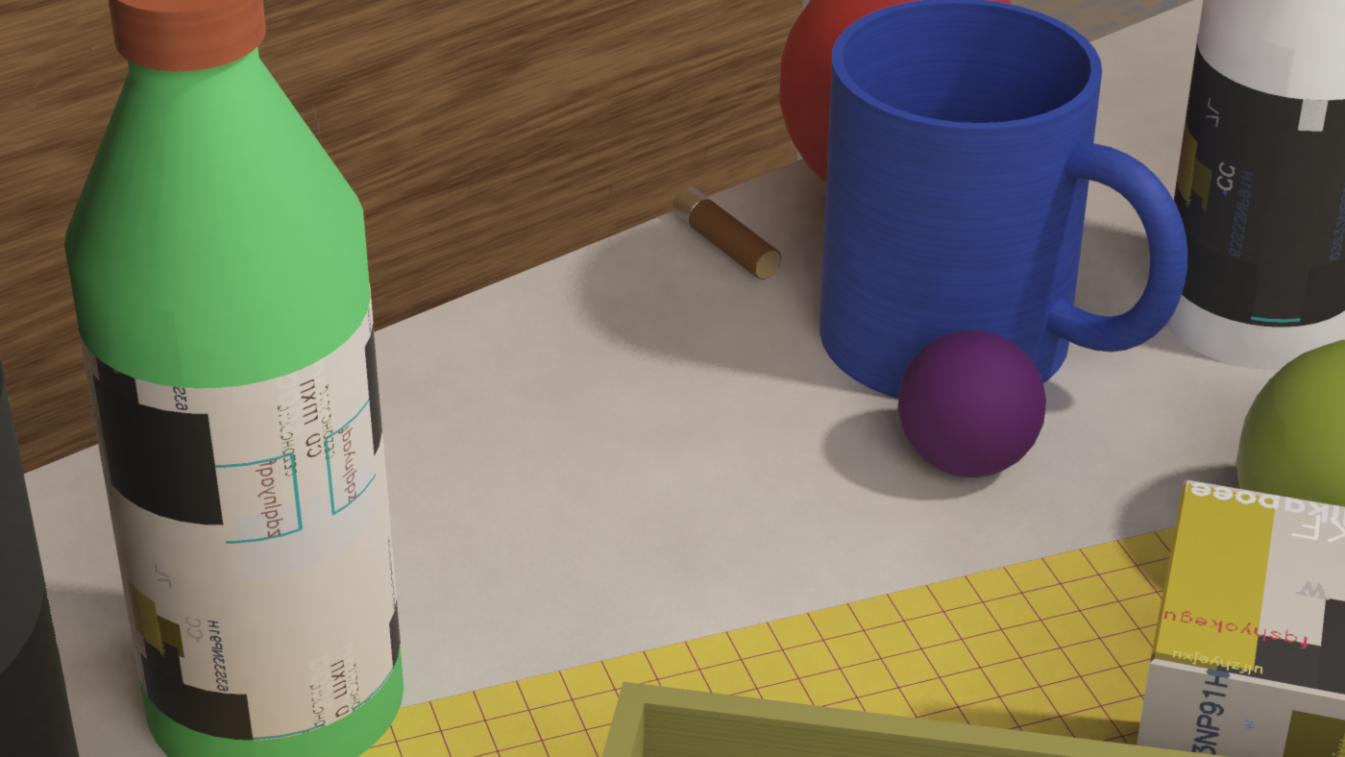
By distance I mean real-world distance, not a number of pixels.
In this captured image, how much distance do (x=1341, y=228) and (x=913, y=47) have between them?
131mm

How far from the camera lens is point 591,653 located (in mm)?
607

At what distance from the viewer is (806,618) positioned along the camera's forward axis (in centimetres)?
61.7

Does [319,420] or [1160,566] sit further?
[1160,566]

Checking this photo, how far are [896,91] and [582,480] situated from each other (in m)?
0.149

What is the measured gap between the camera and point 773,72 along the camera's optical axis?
112.2 cm

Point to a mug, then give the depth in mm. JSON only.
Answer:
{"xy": [973, 190], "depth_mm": 648}

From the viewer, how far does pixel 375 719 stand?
0.577 m

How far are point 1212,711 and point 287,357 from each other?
0.668ft

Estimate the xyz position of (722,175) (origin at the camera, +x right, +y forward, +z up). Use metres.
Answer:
(0.024, 1.134, 0.095)

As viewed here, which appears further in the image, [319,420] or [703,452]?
[703,452]

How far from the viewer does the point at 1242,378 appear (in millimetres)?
702

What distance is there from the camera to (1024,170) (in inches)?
25.47

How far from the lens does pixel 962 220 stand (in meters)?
0.654

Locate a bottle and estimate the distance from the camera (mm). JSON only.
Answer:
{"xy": [235, 399], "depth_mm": 503}

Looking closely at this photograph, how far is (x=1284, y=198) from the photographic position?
67.1cm

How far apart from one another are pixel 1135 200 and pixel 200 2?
277 mm

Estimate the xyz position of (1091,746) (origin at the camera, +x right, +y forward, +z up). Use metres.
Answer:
(0.084, 0.488, -0.074)

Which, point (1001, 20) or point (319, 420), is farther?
point (1001, 20)
